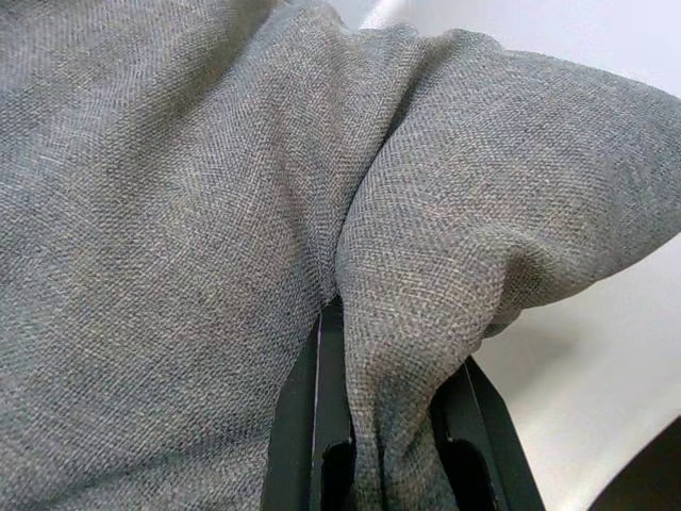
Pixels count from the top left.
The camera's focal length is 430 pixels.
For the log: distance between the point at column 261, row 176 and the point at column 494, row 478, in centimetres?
7.6 centimetres

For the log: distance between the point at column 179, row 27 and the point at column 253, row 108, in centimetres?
2.9 centimetres

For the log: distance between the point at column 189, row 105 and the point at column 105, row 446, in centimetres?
7.7 centimetres

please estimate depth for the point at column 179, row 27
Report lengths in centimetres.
11.0 centimetres

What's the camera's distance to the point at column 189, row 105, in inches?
4.2 inches

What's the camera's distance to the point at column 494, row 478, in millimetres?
60 millimetres

